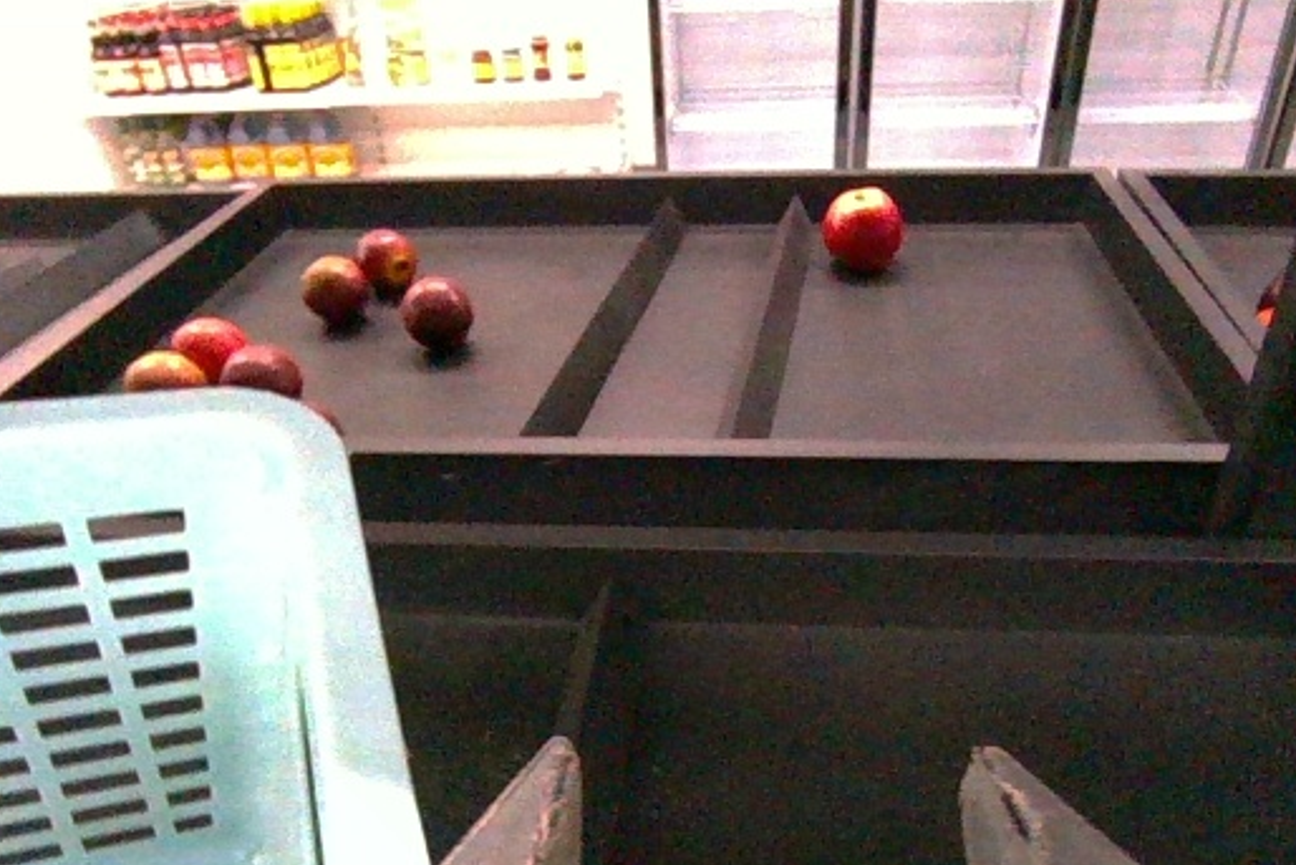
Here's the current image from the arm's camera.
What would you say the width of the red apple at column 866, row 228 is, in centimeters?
Roughly 9.2 centimeters.
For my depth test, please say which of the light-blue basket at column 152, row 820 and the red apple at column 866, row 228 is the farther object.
The red apple is more distant.
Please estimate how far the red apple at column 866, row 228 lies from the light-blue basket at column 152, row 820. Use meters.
roughly 0.982 meters
